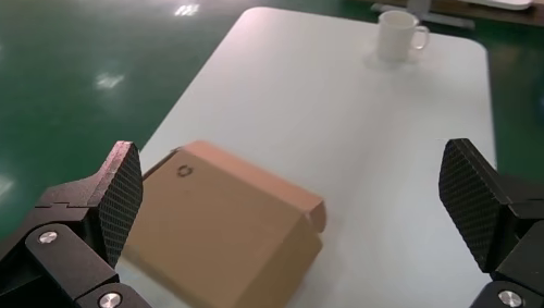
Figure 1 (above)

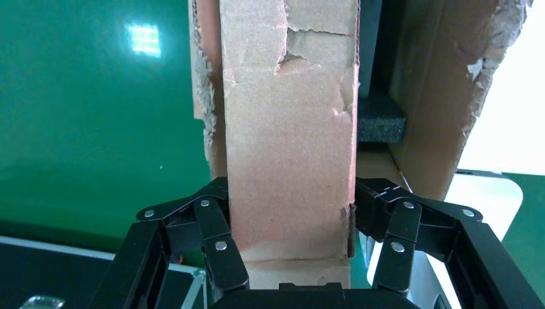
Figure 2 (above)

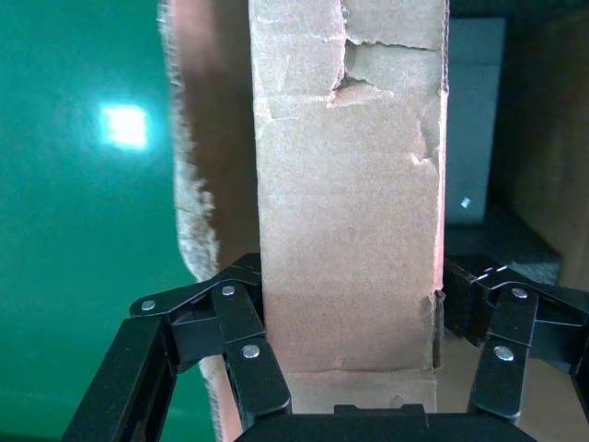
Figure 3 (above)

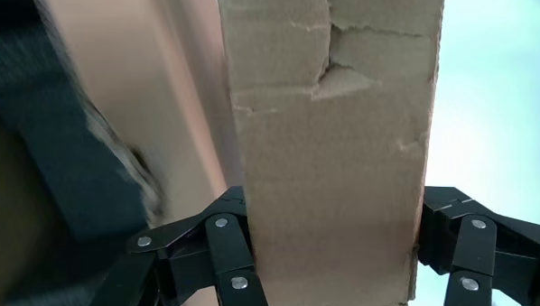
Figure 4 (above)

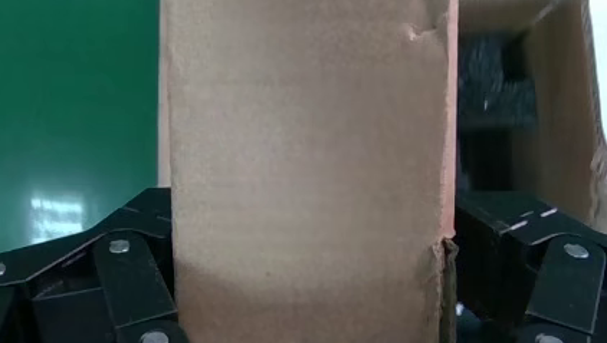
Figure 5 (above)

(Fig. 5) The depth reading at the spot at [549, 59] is five hundred one millimetres.
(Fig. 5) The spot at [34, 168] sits six hundred sixty-two millimetres from the camera.
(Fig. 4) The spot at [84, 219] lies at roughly five hundred thirty-three millimetres from the camera.
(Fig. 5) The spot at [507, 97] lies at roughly five hundred forty-eight millimetres from the camera.
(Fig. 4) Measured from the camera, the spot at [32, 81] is four hundred forty-nine millimetres away.
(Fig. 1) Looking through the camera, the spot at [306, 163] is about seven hundred ninety-two millimetres away.
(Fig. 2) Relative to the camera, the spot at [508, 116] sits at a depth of four hundred seventy-one millimetres.
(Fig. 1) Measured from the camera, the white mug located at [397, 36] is nine hundred sixty-nine millimetres away.
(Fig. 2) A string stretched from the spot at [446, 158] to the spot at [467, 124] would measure fifty-one millimetres.
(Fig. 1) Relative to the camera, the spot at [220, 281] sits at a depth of five hundred eighty millimetres.
